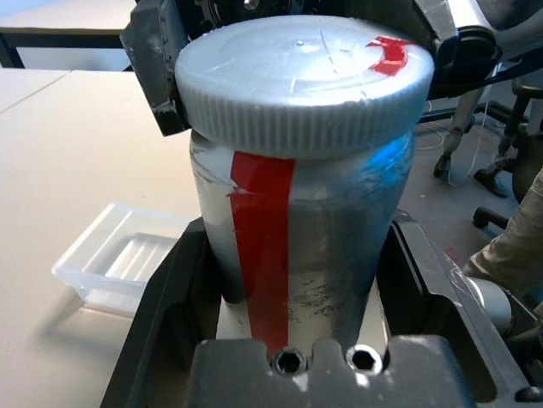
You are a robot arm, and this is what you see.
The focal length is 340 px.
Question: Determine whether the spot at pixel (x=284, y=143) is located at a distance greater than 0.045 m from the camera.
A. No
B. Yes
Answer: B

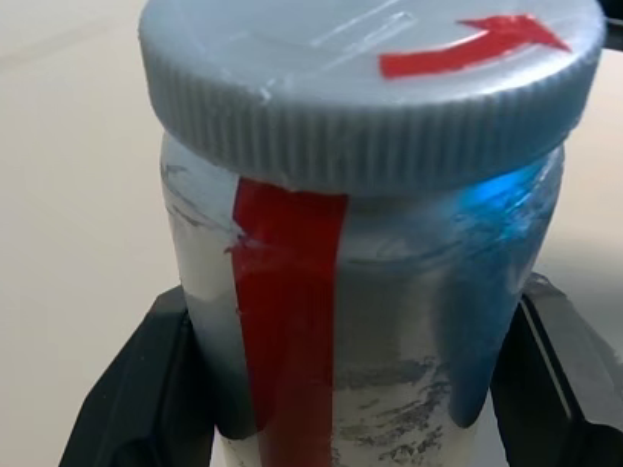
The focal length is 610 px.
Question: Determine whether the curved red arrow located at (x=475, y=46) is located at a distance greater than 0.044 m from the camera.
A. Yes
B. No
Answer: A

